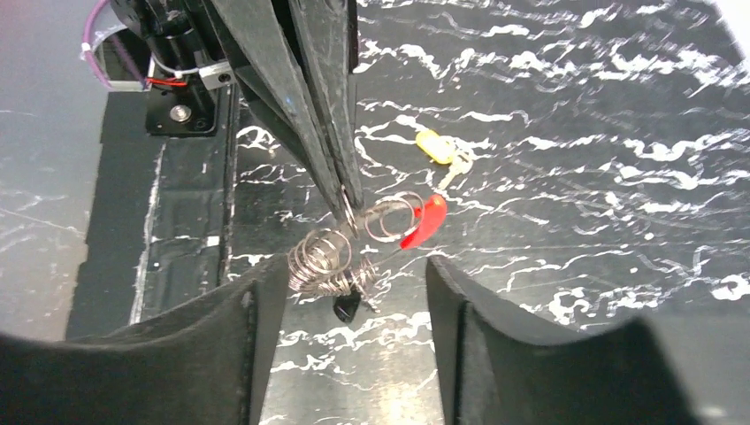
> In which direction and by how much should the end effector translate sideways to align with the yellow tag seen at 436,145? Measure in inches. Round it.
Right: 3 inches.
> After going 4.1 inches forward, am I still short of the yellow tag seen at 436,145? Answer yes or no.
Yes.
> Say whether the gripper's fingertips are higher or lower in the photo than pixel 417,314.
Higher.
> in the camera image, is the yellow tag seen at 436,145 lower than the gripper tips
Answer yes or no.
No.
